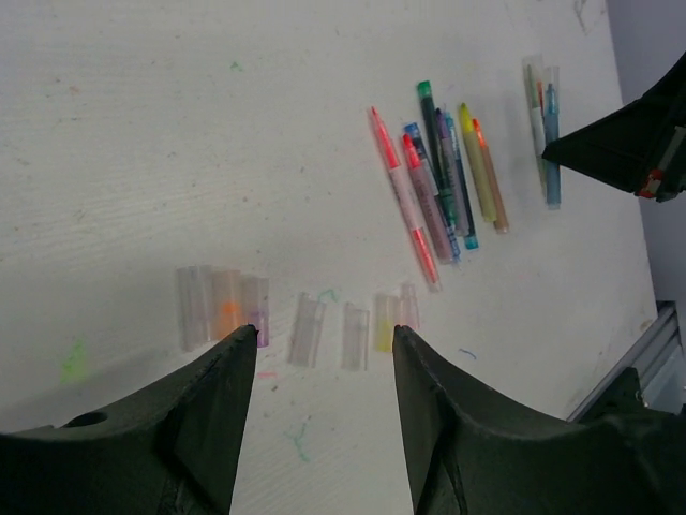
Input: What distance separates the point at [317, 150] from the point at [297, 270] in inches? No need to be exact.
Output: 3 in
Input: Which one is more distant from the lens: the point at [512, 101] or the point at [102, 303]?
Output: the point at [512, 101]
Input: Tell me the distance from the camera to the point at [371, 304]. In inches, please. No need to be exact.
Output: 11 in
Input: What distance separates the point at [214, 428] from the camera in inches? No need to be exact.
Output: 4 in
